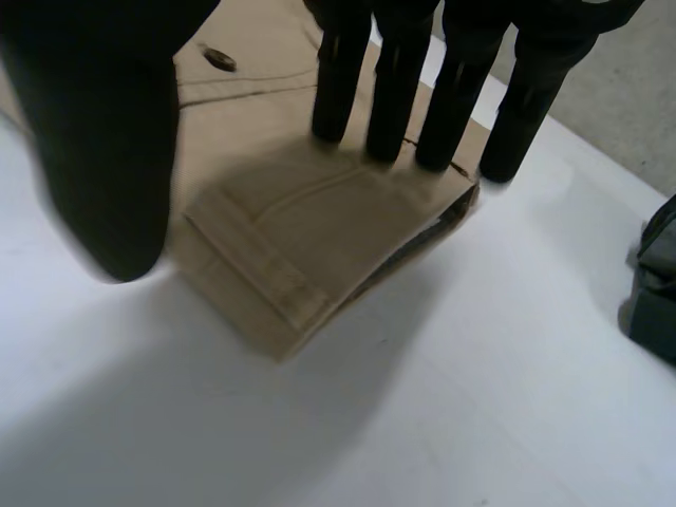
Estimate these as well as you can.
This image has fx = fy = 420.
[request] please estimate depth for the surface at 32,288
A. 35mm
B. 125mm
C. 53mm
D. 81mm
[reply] B
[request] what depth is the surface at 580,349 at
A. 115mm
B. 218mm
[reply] B
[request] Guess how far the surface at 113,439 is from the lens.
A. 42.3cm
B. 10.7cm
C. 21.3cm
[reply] B
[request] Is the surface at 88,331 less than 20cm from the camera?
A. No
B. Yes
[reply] B
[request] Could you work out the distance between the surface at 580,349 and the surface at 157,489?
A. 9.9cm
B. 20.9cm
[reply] B
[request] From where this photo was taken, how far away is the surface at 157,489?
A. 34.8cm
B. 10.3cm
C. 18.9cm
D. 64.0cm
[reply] B
